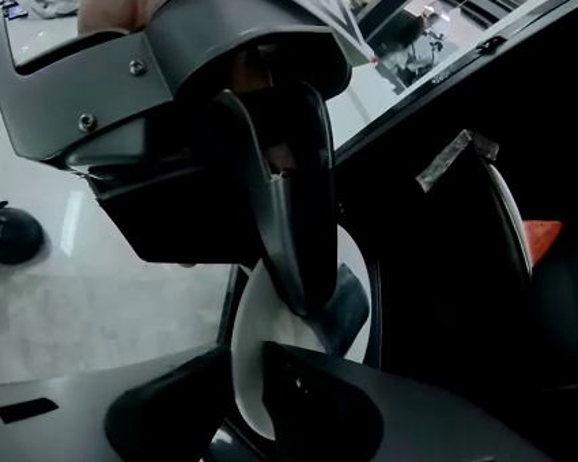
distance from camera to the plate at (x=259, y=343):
8.6 centimeters
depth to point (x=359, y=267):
15.0 centimeters
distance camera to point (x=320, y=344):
11.1 centimeters
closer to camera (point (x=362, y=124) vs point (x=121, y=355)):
point (x=121, y=355)
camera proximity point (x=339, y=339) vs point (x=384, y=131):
point (x=339, y=339)
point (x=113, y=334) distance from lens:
26.3 centimeters
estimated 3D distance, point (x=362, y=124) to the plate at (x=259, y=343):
75.7 centimeters
